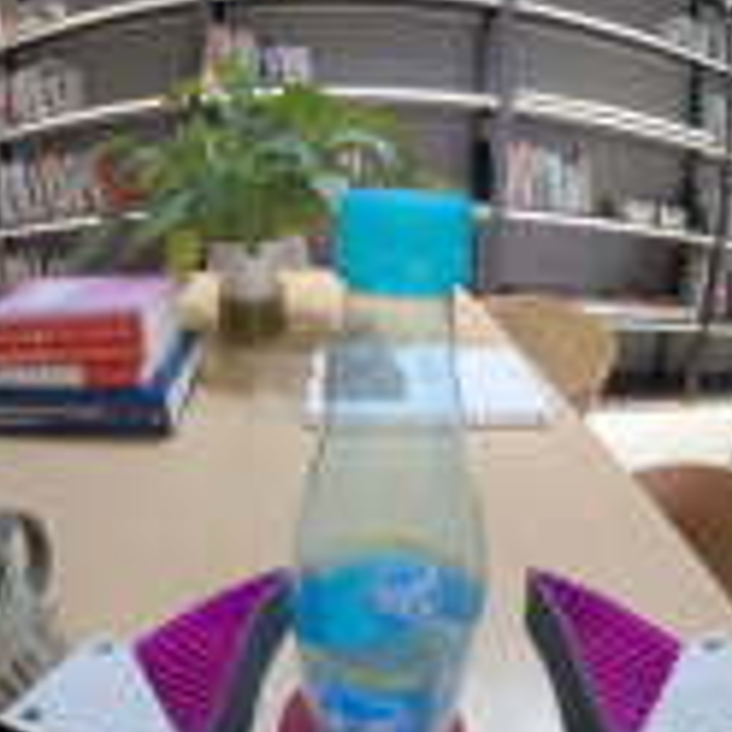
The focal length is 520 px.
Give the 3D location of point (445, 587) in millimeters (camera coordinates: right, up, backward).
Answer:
(20, -58, -127)

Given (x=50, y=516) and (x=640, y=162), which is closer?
(x=50, y=516)

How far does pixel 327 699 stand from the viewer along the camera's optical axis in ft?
0.483

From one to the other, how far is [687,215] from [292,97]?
222.0 cm

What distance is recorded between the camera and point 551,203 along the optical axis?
190.3 cm

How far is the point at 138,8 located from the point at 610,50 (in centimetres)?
197.9

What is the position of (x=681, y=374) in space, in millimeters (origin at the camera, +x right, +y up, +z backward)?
(1692, -40, -2406)

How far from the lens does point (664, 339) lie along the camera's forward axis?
234.2 cm

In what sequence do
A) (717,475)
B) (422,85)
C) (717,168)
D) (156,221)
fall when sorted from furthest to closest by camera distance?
1. (717,168)
2. (422,85)
3. (156,221)
4. (717,475)

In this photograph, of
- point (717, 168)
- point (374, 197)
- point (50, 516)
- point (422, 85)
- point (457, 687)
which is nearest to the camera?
point (374, 197)

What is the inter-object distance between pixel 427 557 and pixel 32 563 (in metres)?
0.257

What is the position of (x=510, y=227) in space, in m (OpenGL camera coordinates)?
(0.619, 0.605, -2.119)

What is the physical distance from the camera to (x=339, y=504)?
0.127 metres

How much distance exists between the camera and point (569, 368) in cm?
89.7

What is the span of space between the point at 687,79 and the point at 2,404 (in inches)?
109.51

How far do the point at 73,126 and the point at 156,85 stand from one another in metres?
0.423

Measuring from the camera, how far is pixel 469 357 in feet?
1.985

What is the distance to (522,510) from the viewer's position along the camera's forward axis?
36.9cm

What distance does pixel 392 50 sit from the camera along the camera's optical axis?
5.895 feet

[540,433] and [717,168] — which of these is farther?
[717,168]

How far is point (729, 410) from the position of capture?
2.082 meters

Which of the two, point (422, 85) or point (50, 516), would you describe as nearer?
point (50, 516)

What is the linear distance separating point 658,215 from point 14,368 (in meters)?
2.267
